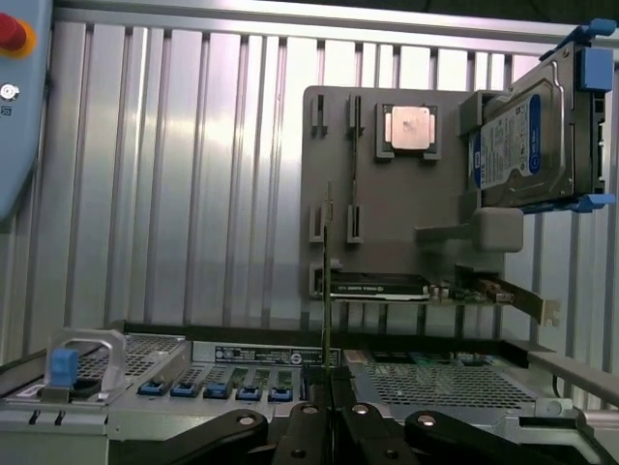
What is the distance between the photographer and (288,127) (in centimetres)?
39.0

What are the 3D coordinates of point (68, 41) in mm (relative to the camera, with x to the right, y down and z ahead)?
(-246, -200, 385)

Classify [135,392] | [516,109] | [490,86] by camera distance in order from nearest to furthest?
[135,392] < [516,109] < [490,86]

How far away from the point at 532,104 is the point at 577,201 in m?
0.086

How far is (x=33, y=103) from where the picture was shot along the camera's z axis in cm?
35.2

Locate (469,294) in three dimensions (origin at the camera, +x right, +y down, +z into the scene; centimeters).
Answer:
(14.0, 5.0, 33.0)

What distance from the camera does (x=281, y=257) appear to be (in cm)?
38.4

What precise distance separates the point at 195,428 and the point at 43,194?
0.385 m

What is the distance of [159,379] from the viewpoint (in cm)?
27.3

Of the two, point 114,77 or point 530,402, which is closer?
point 530,402

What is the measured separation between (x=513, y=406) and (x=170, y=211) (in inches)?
13.21

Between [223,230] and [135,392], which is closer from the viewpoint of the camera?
[135,392]

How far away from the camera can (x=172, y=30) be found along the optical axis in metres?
0.390

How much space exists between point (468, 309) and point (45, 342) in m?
0.429

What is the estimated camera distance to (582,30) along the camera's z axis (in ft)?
0.781

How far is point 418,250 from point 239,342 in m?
0.198

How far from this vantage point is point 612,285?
0.397 meters

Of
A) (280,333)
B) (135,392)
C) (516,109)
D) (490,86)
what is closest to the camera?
(135,392)

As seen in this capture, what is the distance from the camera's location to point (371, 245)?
38.0cm

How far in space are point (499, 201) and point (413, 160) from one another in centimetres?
9.6

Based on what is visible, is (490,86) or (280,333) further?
(490,86)

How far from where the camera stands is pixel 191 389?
0.237m

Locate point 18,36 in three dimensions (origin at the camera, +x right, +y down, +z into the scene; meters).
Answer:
(-0.262, -0.181, 0.341)
